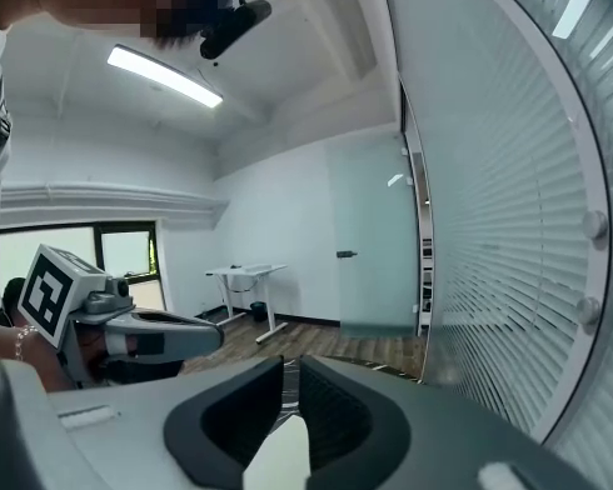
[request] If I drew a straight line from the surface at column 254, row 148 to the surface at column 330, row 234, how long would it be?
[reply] 1.93 m.
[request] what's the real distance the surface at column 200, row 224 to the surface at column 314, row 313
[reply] 2.51 m.
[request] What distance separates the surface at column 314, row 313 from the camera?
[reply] 2.52 m.
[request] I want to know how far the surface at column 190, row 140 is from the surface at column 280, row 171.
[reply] 1.89 m.
